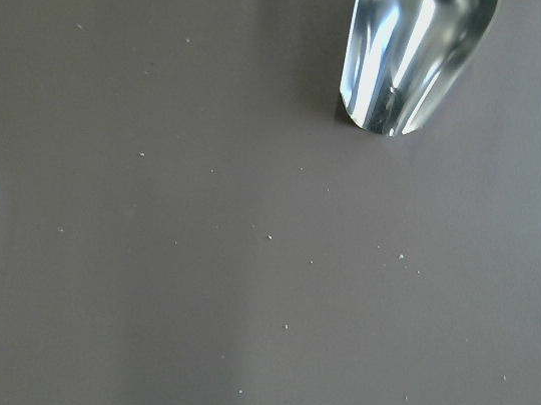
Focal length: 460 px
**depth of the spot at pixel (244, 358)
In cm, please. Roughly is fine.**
around 35 cm

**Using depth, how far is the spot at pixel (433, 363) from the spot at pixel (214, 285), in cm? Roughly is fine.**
around 18 cm

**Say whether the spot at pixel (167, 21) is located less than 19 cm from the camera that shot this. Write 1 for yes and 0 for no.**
0

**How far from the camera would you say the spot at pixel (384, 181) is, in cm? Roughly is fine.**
around 36 cm

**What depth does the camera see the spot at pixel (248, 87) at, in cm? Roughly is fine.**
around 37 cm

